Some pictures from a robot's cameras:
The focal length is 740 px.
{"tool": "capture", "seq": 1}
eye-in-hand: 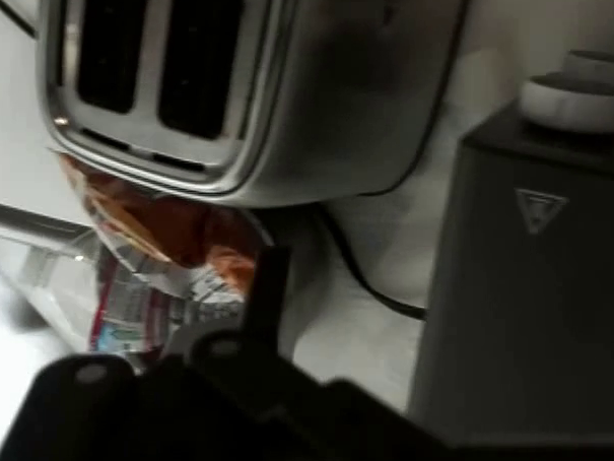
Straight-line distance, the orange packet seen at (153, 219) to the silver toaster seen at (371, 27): 167 millimeters.
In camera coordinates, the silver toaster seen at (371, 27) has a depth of 348 millimeters.
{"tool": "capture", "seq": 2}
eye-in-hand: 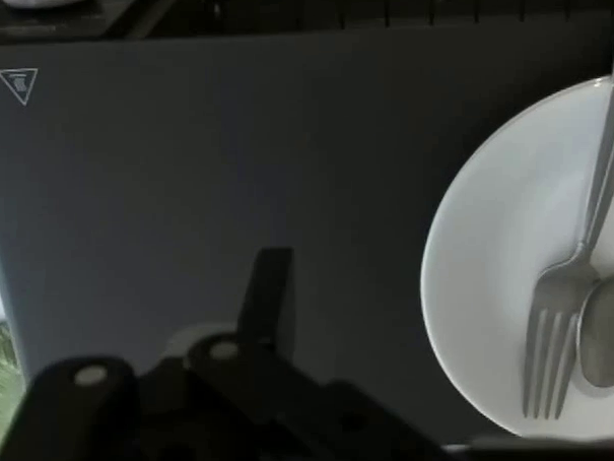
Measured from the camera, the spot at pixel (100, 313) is 344 millimeters away.
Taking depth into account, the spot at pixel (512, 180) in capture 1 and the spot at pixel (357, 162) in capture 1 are 139 millimeters apart.
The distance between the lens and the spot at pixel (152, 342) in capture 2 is 349 millimeters.
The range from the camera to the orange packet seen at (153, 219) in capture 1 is 426 millimeters.
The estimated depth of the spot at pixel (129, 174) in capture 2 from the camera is 313 millimeters.
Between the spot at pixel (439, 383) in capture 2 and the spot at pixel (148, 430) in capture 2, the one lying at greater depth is the spot at pixel (439, 383) in capture 2.
